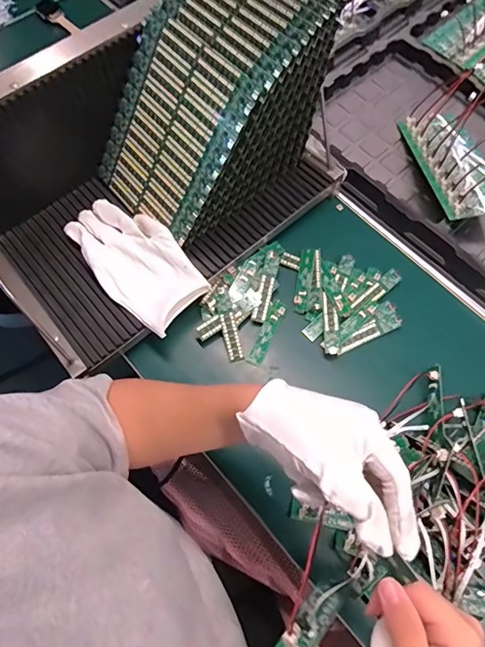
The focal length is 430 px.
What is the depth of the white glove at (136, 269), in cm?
48.9
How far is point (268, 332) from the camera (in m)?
0.496
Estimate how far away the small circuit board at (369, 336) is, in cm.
49.3
